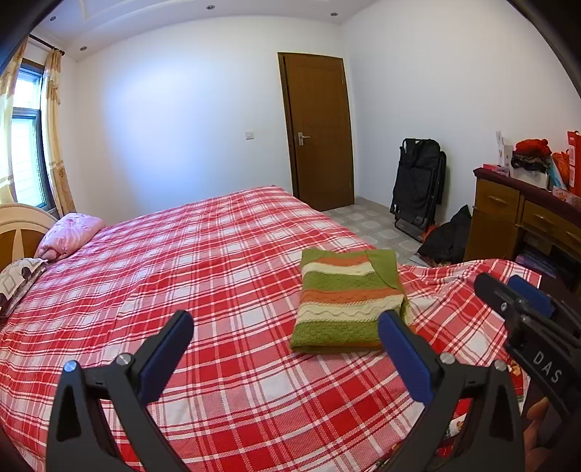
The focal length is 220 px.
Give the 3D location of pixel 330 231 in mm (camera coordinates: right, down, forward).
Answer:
(159, -56, 751)

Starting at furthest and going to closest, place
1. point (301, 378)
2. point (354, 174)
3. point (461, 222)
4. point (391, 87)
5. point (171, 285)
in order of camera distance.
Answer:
point (354, 174) > point (391, 87) > point (461, 222) > point (171, 285) > point (301, 378)

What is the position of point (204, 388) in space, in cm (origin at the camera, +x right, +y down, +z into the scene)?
(-12.6, 22.1, 28.3)

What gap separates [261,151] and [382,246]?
162.5 cm

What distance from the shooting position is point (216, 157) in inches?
86.07

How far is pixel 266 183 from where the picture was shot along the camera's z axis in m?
2.49

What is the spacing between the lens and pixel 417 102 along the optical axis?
1.47 meters

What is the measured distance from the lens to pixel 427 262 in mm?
1453

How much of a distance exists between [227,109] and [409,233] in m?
2.28

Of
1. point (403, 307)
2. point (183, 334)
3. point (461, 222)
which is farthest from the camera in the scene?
point (461, 222)

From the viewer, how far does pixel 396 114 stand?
178.4cm

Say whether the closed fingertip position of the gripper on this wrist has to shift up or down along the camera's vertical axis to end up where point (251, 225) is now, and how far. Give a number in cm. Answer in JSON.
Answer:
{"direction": "up", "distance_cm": 12.5}

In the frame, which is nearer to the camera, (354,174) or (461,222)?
(461,222)

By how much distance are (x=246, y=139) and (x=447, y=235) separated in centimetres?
216.4

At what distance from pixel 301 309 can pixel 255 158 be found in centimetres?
227.8

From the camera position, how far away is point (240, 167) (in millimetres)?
2315

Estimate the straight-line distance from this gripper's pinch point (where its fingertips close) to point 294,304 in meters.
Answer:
0.33

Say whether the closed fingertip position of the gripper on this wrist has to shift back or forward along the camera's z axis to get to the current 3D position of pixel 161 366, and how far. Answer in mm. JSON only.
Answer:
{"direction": "back", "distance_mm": 55}

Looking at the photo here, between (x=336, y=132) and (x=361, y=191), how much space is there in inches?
34.04

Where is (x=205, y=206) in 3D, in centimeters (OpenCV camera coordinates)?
(-49.7, -26.1, 132.7)

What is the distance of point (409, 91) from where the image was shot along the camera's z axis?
4.868 feet

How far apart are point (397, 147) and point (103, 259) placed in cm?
261.0

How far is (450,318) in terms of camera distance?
30.9 centimetres

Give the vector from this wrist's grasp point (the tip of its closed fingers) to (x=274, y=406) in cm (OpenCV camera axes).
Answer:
(-1.3, 19.0, 12.7)

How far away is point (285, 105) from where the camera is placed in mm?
2176

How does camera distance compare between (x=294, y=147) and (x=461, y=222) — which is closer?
(x=461, y=222)
